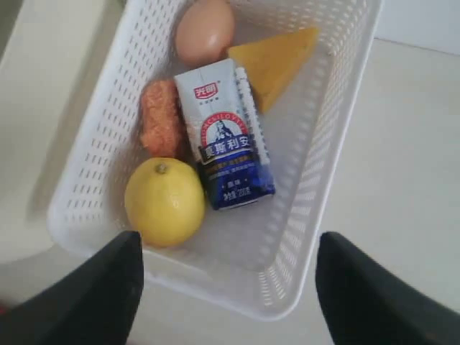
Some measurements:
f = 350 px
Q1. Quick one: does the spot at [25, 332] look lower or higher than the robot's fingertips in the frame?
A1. lower

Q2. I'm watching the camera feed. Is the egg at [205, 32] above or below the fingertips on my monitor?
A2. above

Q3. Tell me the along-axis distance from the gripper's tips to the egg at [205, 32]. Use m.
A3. 0.178 meters

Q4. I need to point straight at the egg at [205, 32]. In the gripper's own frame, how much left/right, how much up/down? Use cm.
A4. left: 1.7 centimeters and up: 6.9 centimeters

